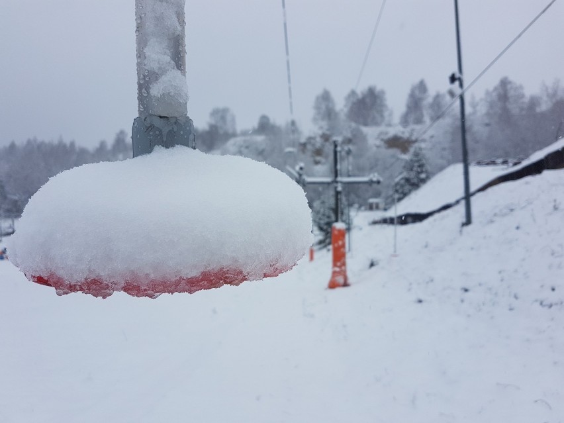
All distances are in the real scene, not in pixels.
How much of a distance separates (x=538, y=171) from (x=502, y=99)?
6688 centimetres

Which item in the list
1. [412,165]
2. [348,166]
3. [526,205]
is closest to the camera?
[526,205]

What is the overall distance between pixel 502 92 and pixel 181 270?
83.1m

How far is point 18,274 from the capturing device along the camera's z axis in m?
12.2

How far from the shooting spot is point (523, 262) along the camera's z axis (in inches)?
284

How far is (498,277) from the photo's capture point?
23.9 feet

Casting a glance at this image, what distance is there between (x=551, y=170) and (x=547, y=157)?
0.98 metres

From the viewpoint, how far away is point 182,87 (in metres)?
1.03

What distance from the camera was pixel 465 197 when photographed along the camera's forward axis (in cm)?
1145

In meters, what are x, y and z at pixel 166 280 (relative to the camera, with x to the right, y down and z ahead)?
(-0.30, 0.18, 0.85)

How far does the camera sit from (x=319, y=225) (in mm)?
35969

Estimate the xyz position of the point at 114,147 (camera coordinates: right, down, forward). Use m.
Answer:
(-8.03, -3.05, 15.92)

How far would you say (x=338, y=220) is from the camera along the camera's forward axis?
38.7 feet

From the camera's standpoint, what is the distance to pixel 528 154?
155 ft

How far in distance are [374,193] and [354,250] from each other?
147ft

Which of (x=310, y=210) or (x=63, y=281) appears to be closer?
(x=63, y=281)

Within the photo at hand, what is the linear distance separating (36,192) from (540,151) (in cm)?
1753

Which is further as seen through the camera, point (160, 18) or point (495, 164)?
point (495, 164)

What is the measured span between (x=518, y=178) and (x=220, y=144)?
70.0 meters

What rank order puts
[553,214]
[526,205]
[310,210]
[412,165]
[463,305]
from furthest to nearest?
[412,165] > [526,205] > [553,214] > [463,305] > [310,210]

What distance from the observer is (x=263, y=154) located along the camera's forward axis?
77625mm

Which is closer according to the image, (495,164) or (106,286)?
(106,286)

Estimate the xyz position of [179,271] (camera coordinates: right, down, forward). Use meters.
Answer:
(-0.26, 0.15, 0.85)
